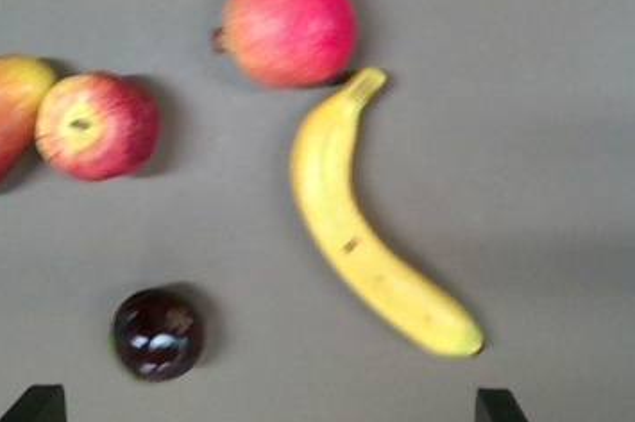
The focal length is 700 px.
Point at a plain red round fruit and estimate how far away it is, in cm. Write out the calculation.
Pixel: (287, 22)
Opposite edges: (222, 25), (356, 25)
Apparent span = 356 - 222 = 134 px
Real span: about 7.9 cm
Depth = focal length * real span / apparent span = 700 * 7.9 / 134 = 41.3 cm
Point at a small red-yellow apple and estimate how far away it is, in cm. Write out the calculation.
Pixel: (95, 124)
Opposite edges: (36, 127), (160, 127)
Apparent span = 160 - 36 = 124 px
Real span: about 7.3 cm
Depth = focal length * real span / apparent span = 700 * 7.3 / 124 = 41.2 cm
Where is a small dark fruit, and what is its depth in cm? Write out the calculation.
Pixel: (160, 333)
Opposite edges: (157, 288), (157, 381)
Apparent span = 381 - 288 = 93 px
Real span: about 5.9 cm
Depth = focal length * real span / apparent span = 700 * 5.9 / 93 = 44.4 cm
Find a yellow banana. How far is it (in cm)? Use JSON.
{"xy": [362, 236], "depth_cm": 42.7}
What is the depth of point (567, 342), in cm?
44.7
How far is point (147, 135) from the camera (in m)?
0.432
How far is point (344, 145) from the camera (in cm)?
42.7
